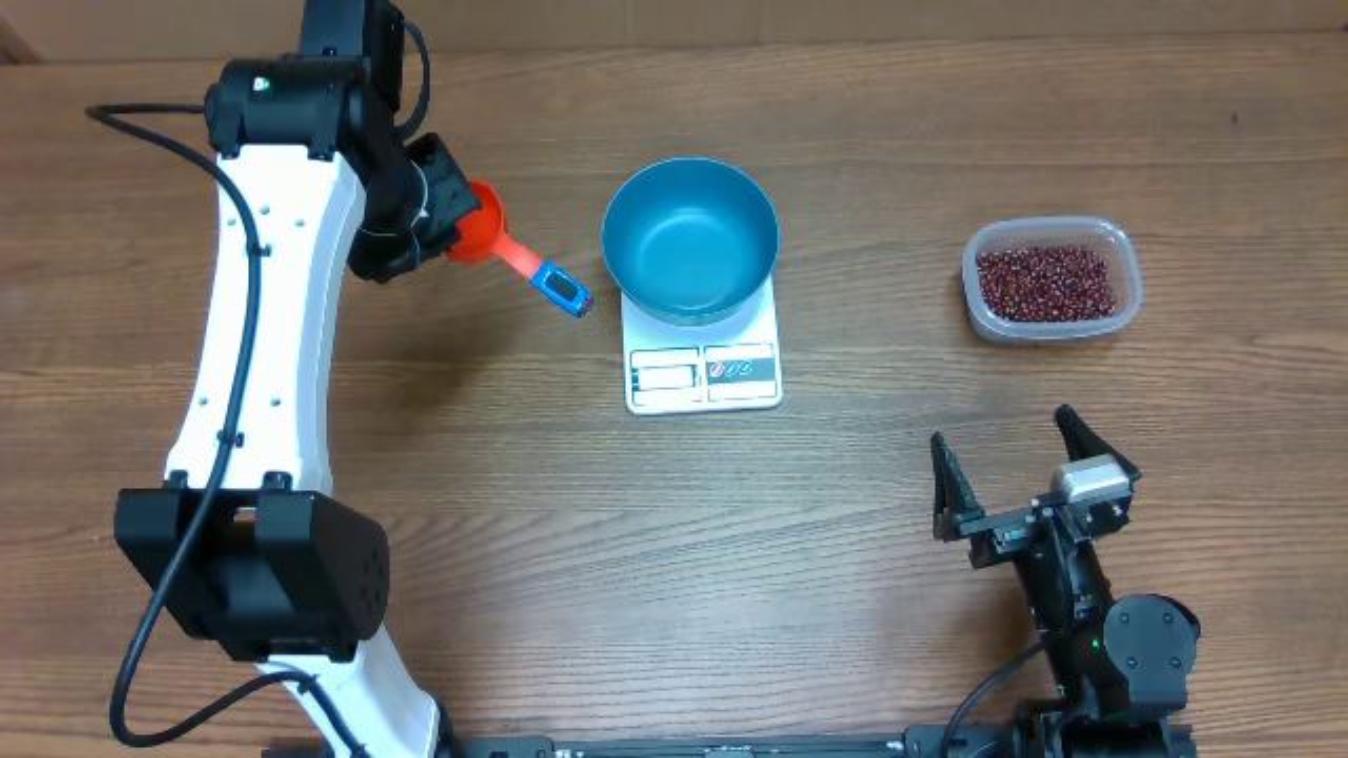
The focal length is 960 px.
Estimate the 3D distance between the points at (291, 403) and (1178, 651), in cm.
52.6
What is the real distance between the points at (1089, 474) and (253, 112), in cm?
62.8
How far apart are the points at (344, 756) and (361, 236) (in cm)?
35.2
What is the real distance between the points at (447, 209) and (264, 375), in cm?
25.4
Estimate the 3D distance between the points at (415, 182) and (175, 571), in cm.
29.6
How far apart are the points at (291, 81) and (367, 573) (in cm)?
26.0
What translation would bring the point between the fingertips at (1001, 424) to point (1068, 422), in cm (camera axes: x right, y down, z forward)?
4.9, -0.2, -0.8
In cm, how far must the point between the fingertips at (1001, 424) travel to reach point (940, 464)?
5.7
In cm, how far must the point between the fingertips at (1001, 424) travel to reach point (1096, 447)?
7.0
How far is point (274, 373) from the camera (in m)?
0.45
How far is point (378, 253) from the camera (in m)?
0.68
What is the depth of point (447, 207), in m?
0.68
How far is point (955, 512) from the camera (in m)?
0.69
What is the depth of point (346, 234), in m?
0.51
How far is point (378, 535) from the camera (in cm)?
51.8
